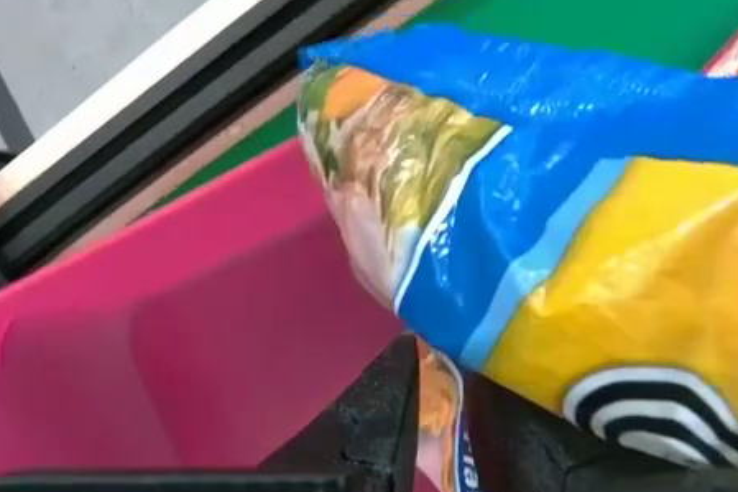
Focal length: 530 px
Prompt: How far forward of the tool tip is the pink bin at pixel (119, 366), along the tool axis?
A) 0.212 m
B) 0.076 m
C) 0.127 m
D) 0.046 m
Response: B)

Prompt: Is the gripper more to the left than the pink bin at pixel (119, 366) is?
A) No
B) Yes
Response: A)

